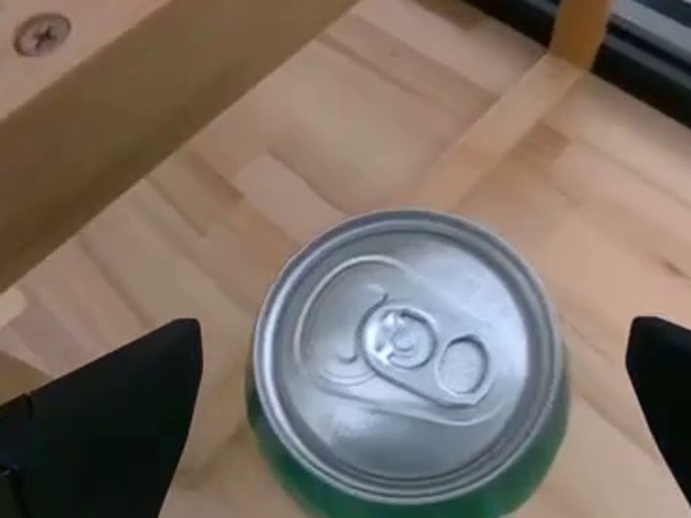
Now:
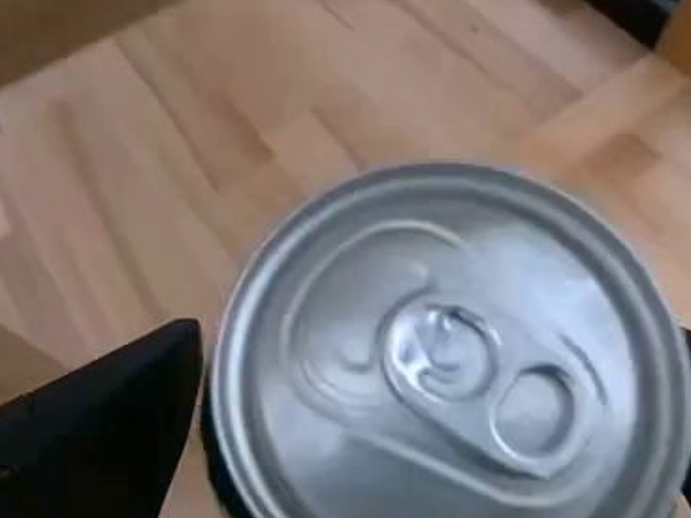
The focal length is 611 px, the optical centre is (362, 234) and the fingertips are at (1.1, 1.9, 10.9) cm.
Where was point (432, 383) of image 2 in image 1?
[397, 360]
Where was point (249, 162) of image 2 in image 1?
[223, 207]
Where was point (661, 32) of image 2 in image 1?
[552, 33]
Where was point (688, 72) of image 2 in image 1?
[580, 64]
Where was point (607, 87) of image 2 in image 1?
[516, 87]
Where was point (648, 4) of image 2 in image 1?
[539, 12]
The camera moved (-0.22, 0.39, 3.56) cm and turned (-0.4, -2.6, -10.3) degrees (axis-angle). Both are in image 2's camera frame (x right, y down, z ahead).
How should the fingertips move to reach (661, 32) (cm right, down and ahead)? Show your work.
Same point in image 1: (552, 33)
Lens distortion: small
Corrected for the turn = (552, 33) rotated by (0.4, 2.6, 10.3) degrees = (617, 65)
Parallax in x = 617 - 661 = -44 px
Pixels from centre = 617 - 362 = 255 px
Depth = (focal length * move right - pixels from centre * move ahead) / parallax = (611 * (-0.22) - 255 * 3.56) / (-44) = (-134.42 - 907.8) / (-44) = -1042.22 / (-44) = 23.7 cm
Right of the camera ≈ 11.7 cm
Down from the camera ≈ -7.9 cm
From the fingertips = (right, down, depth) - fingertips = (11.7, -7.9, 23.7) - (1.1, 1.9, 10.9) = (10.6, -9.8, 12.8) cm
Between the fingers? no
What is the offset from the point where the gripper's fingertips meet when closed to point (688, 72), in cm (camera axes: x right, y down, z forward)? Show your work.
Same point in image 1: (580, 64)
Lens distortion: small
Corrected for the turn = (580, 64) rotated by (0.4, 2.6, 10.3) degrees = (640, 101)
Parallax in x = 640 - 688 = -48 px
Pixels from centre = 640 - 362 = 278 px
Depth = (focal length * move right - pixels from centre * move ahead) / parallax = (611 * (-0.22) - 278 * 3.56) / (-48) = (-134.42 - 989.68) / (-48) = -1124.1 / (-48) = 23.4 cm
Right of the camera = (x - centre x) * depth / focal length = (688 - 362) * 23.4 / 611 = 12.5 cm
Down from the camera = (y - centre y) * depth / focal length = (72 - 234) * 23.4 / 611 = -6.2 cm
From the fingertips = (right, down, depth) - fingertips = (12.5, -6.2, 23.4) - (1.1, 1.9, 10.9) = (11.4, -8.1, 12.5) cm
Between the fingers? no
